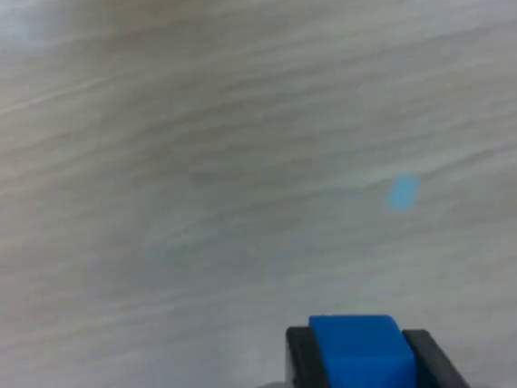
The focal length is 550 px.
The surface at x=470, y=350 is 0 millimeters above the work surface.
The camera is 229 millimeters above the work surface.
